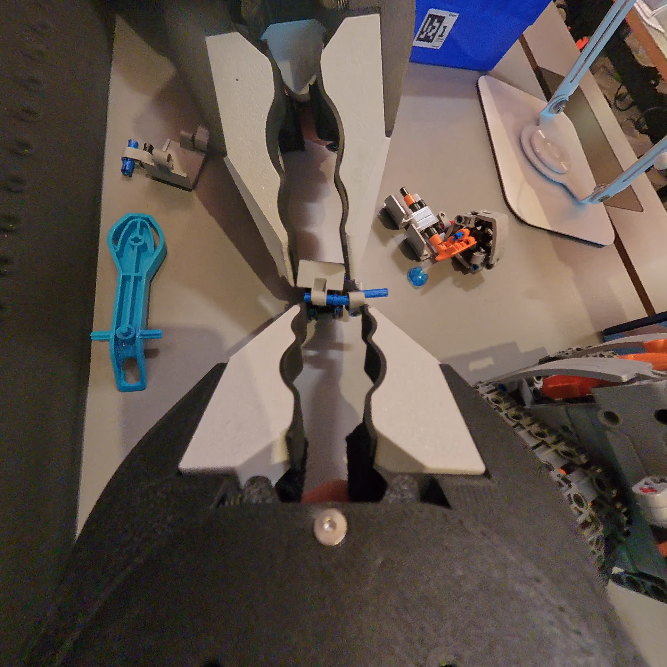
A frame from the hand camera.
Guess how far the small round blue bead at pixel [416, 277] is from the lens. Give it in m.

0.214

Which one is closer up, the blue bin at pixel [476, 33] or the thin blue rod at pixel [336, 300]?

thin blue rod

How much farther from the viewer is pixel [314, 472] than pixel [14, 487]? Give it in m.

0.051

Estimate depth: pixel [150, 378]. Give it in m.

0.142

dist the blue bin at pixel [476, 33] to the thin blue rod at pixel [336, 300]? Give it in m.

0.383

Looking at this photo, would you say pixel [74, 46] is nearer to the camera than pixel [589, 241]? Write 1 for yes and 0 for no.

1

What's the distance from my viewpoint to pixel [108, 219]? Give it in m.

0.159

